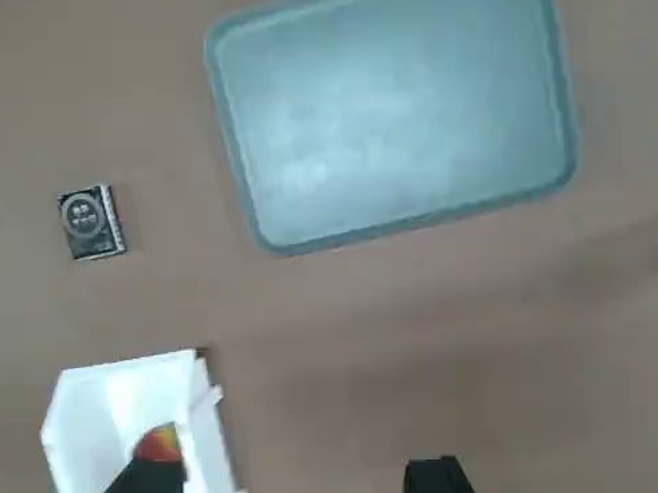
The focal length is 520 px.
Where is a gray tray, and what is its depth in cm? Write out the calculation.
Position in the image: (394, 97)
Endpoints: (225, 140), (562, 60)
Size in the image = sqrt((562 - 225)^2 + (140 - 60)^2) = 346 px
Physical size: about 35.5 cm
Depth = focal length * physical size / size in the image = 520 * 35.5 / 346 = 53.4 cm
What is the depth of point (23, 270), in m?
0.61
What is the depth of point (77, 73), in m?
0.56
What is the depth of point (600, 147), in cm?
52.9
